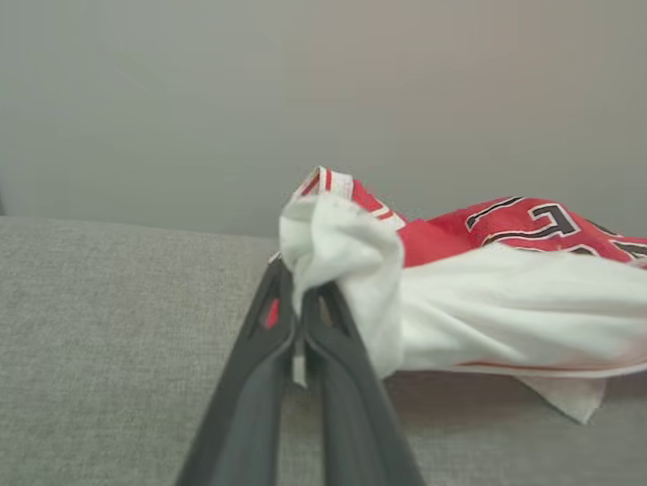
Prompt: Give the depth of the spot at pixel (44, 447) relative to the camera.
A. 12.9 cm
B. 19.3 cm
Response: A

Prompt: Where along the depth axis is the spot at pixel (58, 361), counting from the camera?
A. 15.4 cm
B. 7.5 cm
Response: A

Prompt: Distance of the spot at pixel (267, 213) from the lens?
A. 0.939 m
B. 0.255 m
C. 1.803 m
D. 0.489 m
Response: D

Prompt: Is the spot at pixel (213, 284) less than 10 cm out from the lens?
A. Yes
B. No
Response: B

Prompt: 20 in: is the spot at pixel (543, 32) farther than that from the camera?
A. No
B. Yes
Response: A

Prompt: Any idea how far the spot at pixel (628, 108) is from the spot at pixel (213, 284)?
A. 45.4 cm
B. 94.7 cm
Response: A

